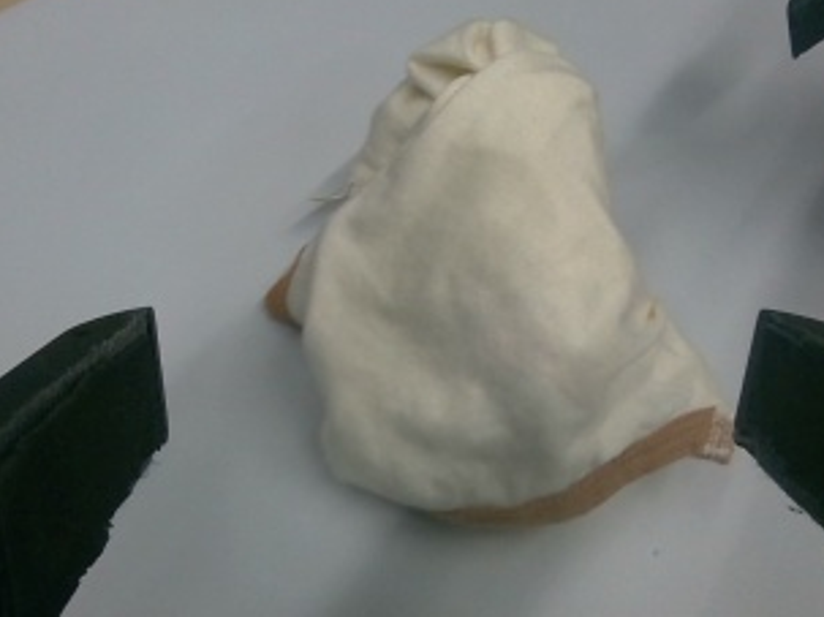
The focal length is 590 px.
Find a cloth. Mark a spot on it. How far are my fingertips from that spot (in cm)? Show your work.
Where the fingertips would meet: pixel (447, 330), depth ≈ 11.4 cm
Cloth: pixel (488, 303), depth ≈ 14.6 cm
Forward = object depth - fingertip depth = 14.6 - 11.4 = 3.2 cm
Right of the fingertips ≈ 1.3 cm
Down from the fingertips ≈ -0.5 cm
Total distance = √(forward² + right² + down²) = √(3.2² + 1.3² + (-0.5)²) = 3.5 cm
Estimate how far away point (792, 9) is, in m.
0.205
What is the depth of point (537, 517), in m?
0.154
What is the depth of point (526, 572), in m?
0.162
